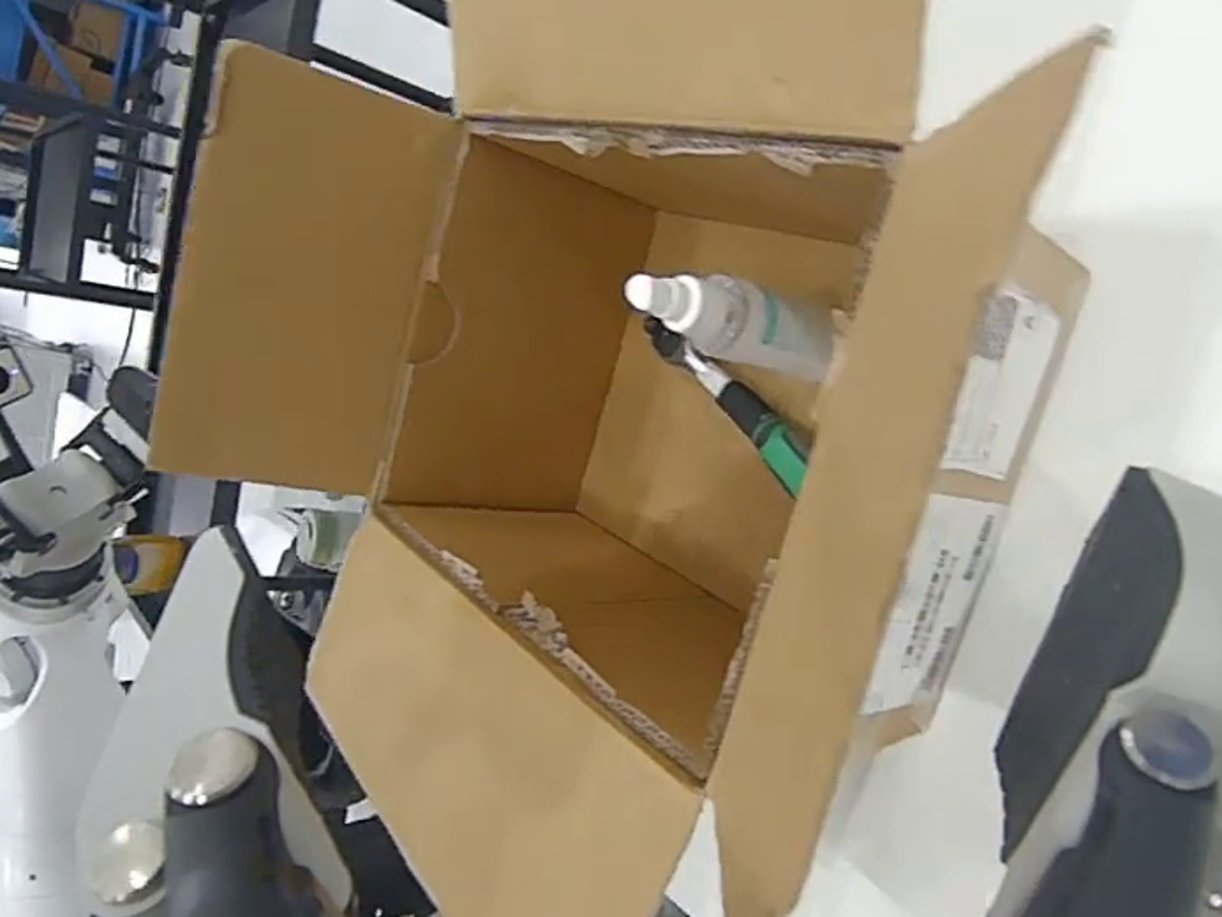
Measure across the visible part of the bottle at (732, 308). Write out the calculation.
Real span: about 4.1 cm
Edge pixels: (720, 363), (739, 278)
Span in the image = sqrt((739 - 720)^2 + (363 - 278)^2) = 87 px
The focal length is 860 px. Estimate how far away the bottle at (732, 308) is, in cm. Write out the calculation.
Depth = focal length * real span / span in the image = 860 * 4.1 / 87 = 40.5 cm
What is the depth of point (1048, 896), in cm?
6.9
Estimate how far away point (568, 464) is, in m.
0.601
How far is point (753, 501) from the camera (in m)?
0.501
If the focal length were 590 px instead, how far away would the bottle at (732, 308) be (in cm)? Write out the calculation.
Depth = focal length * real span / span in the image = 590 * 4.1 / 87 = 27.8 cm
